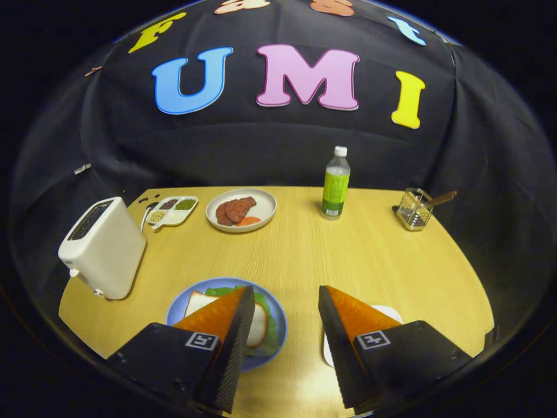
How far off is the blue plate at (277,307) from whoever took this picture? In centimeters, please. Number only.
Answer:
26.2
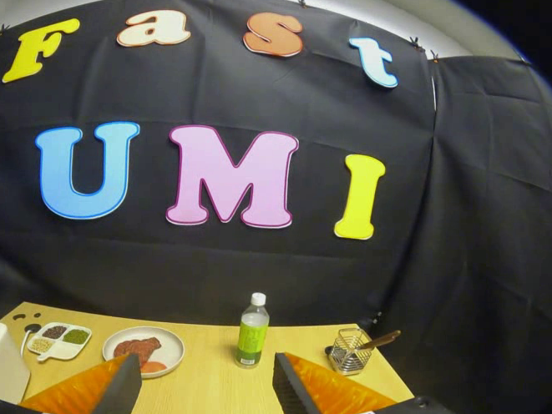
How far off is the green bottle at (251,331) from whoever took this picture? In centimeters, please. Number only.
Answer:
51.5
